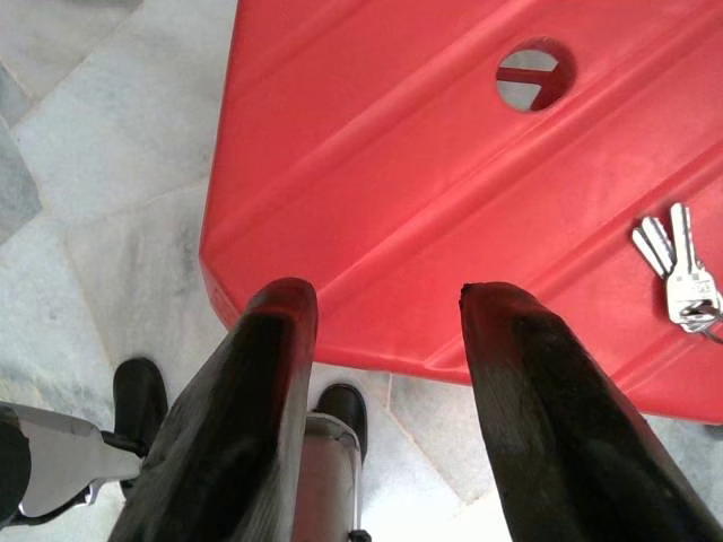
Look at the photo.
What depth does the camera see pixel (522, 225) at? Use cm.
About 18.5 centimetres.
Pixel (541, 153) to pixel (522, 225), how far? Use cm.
About 3.1 centimetres.
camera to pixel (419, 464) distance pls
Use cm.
About 61.0 centimetres.
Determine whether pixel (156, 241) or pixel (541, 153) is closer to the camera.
Pixel (541, 153).
